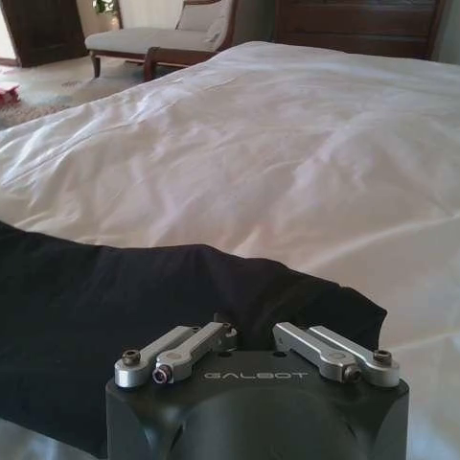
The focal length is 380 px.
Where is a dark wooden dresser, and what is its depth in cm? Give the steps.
Position in the image: (383, 28)
Edges: (275, 29), (437, 29)
Size in pixels = 437 - 275 = 162 px
Physical size ≈ 111.6 cm
Depth = focal length · physical size / size in pixels = 380 · 111.6 / 162 = 261.8 cm
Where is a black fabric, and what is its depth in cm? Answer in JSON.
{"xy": [34, 313], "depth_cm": 33.7}
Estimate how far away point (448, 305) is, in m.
0.354
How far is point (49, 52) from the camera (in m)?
4.506
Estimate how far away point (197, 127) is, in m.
0.758
